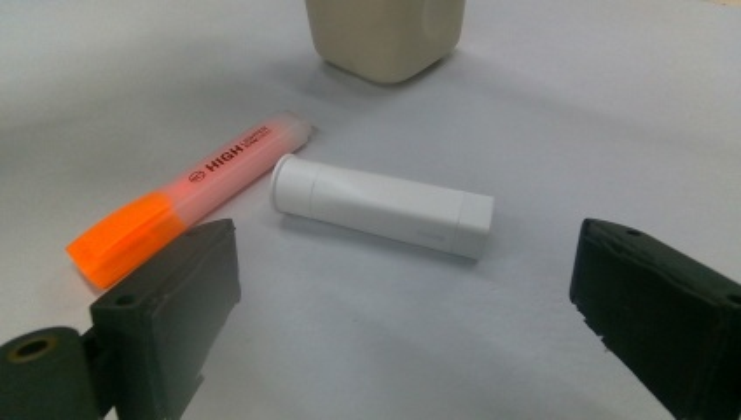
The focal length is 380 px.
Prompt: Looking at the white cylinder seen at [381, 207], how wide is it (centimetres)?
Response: 2.4

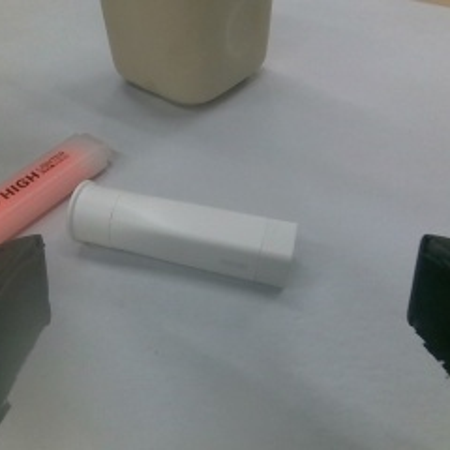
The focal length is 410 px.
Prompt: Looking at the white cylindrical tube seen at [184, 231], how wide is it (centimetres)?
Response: 2.4

